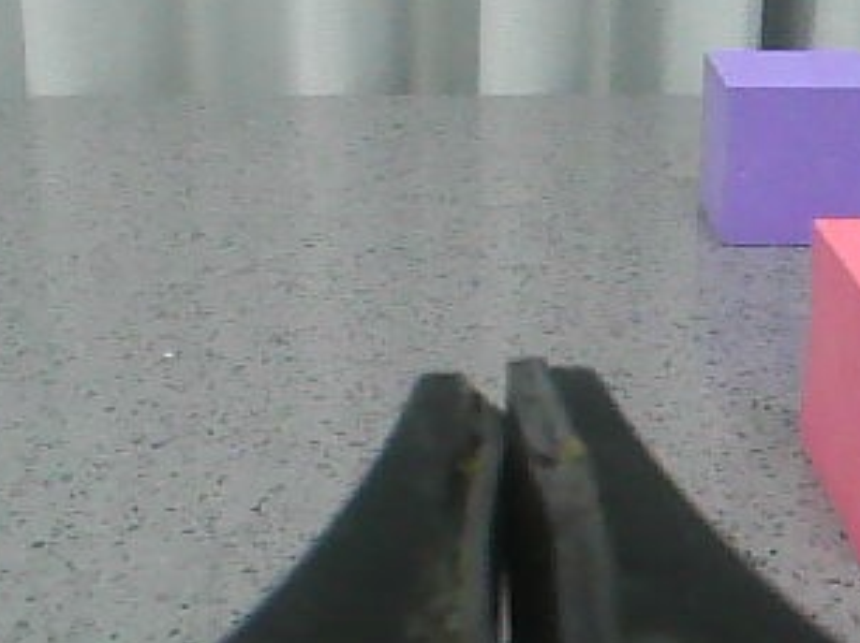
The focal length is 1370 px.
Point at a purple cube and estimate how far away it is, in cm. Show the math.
Location: (799, 124)
Edges: (800, 51), (800, 242)
Span in the image = 242 − 51 = 191 px
Real span ≈ 7.2 cm
Depth = focal length × real span / span in the image = 1370 × 7.2 / 191 = 51.6 cm
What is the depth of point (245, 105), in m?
0.686
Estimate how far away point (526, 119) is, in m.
0.665
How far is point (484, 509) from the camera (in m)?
0.093
